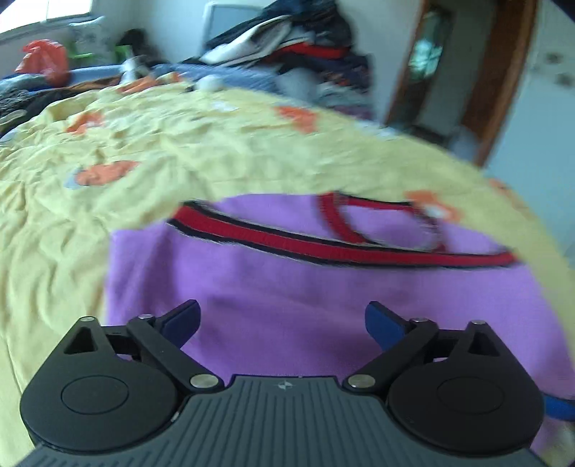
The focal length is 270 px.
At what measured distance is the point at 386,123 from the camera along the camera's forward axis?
7.018 ft

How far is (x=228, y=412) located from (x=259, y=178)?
0.280 metres

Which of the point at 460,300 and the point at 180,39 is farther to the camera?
the point at 180,39

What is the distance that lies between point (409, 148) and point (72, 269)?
63.8 centimetres

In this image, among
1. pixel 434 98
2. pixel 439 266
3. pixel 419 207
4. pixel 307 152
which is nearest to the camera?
pixel 439 266

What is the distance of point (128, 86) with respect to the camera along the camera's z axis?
0.508m

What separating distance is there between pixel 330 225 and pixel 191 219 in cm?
12.9

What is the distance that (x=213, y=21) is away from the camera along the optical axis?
1714 mm

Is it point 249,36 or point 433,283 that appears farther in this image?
point 249,36

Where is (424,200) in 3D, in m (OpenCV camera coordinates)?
(0.213, -0.061, 0.361)

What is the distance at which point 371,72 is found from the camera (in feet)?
5.967

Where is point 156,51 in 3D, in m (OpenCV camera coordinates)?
(-1.250, -1.855, 1.906)

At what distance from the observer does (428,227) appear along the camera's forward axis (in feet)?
0.958

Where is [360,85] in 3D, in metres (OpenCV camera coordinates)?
(0.573, -1.150, 1.683)

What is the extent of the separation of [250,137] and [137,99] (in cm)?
29.5

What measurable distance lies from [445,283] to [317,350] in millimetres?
161

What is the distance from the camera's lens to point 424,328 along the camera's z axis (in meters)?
0.083

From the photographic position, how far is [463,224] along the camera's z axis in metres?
0.341

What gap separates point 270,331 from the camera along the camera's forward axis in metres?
0.168

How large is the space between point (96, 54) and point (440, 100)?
4.163m

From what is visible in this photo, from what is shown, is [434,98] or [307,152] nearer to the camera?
[307,152]

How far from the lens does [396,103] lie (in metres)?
2.027

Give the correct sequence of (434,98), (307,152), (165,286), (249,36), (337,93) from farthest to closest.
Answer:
(434,98) → (337,93) → (249,36) → (307,152) → (165,286)
